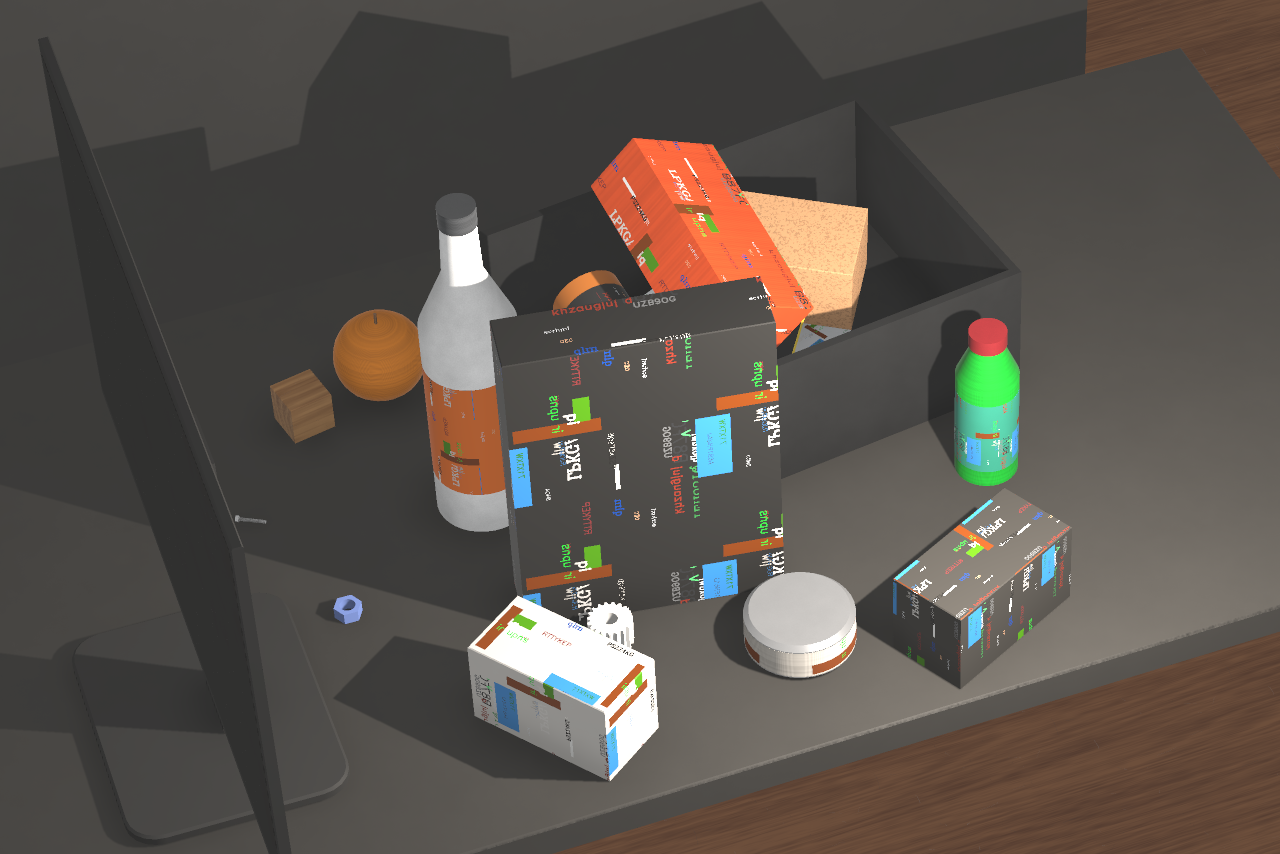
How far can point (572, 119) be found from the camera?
3.81 m

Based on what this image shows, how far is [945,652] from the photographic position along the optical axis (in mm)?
3149

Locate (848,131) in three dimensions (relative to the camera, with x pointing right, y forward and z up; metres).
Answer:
(0.172, 3.505, 0.244)

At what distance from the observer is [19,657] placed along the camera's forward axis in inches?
127.28

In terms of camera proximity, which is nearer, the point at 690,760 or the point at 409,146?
the point at 690,760

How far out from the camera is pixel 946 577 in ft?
10.31

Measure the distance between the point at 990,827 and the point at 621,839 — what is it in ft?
1.10

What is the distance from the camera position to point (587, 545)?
10.432ft

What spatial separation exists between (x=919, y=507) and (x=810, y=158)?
0.35 meters

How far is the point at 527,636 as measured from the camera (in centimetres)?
311.9

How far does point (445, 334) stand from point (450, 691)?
0.880 ft

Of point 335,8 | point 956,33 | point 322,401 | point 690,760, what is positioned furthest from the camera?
point 956,33

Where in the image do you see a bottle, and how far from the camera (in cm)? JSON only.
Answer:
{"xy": [463, 374], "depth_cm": 319.5}

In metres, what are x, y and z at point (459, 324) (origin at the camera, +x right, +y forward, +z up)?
(-0.135, 3.174, 0.077)

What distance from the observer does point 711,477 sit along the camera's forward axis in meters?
3.16

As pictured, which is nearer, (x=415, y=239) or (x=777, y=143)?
(x=777, y=143)

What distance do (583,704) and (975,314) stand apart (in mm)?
492

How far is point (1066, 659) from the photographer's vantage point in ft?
10.43
